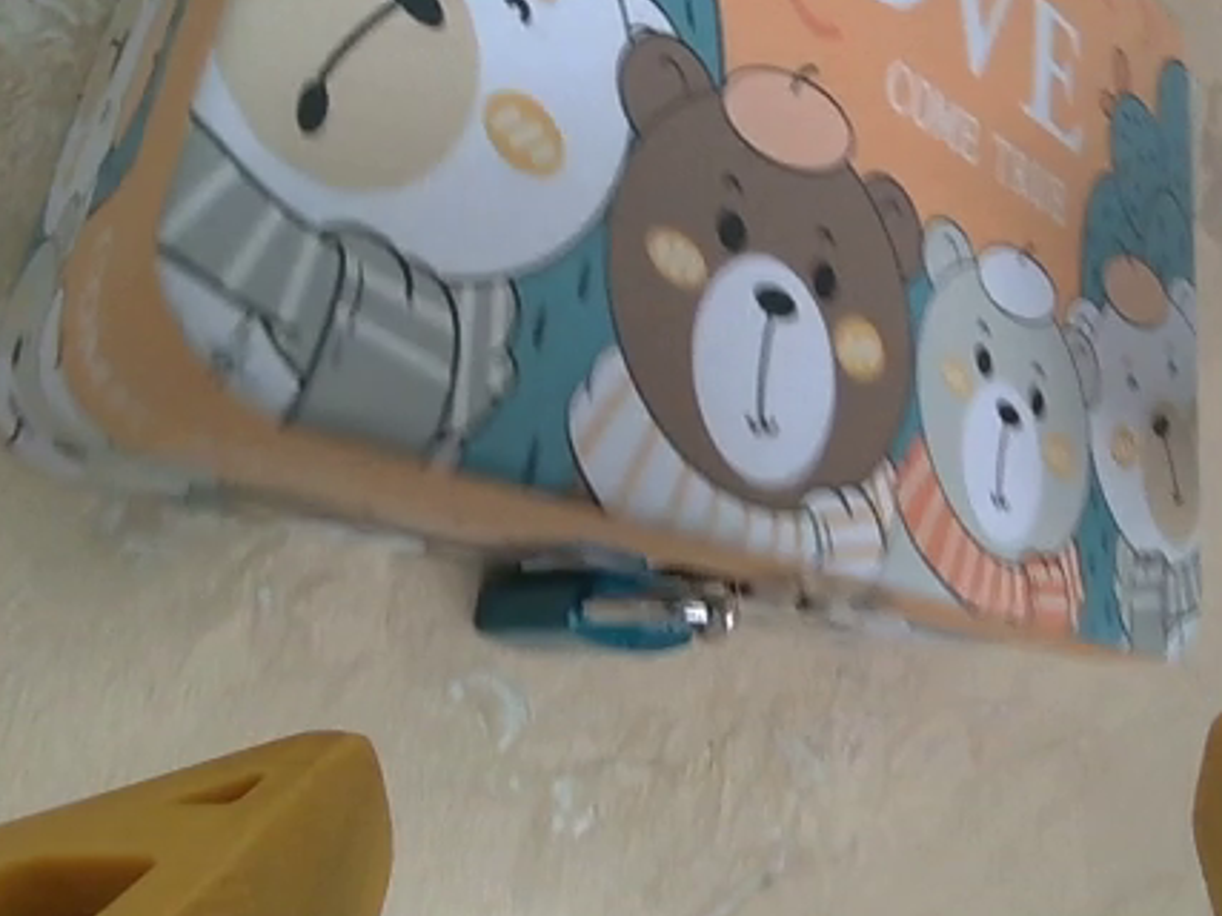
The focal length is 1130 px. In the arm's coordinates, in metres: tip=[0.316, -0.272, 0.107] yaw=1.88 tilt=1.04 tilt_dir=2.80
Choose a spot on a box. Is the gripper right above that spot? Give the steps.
Box: pixel (622, 133)
Where the gripper would land: (316, 752)
Offset right in the picture ≈ -0.007 m (measured in the arm's xy plane; from this camera angle, the point appears right of the landing spot)
Offset up in the picture ≈ 0.064 m
Picture right, in the arm's axes = (cos(yaw), sin(yaw)) = (cos(1.88), sin(1.88)) = (-0.304, 0.953)
Picture up, in the arm's axes = (-sin(yaw), cos(yaw)) = (-0.953, -0.304)
Move = offset right · picture right + offset up · picture up = -0.007 · (-0.304, 0.953) + 0.064 · (-0.953, -0.304) = (-0.059, -0.026) m
Goal = tip + move = (0.316, -0.272) + (-0.059, -0.026) = (0.257, -0.298) m
Length of the move = √((-0.059)² + (-0.026)²) = 0.064 m
Lined up (within 0.02 m)? 0.064 ≥ 0.02, so no
